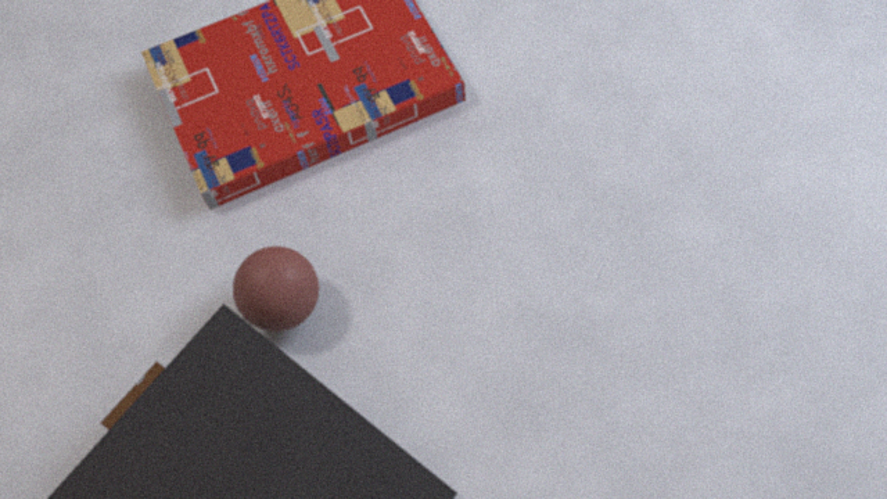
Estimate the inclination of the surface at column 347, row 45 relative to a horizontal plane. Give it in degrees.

0°

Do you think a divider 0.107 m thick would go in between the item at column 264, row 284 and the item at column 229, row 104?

nope

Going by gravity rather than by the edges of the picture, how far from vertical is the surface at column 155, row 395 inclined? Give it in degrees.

74°

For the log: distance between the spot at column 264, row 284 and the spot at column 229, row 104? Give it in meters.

0.172 m

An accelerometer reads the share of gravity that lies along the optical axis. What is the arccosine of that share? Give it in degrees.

27°

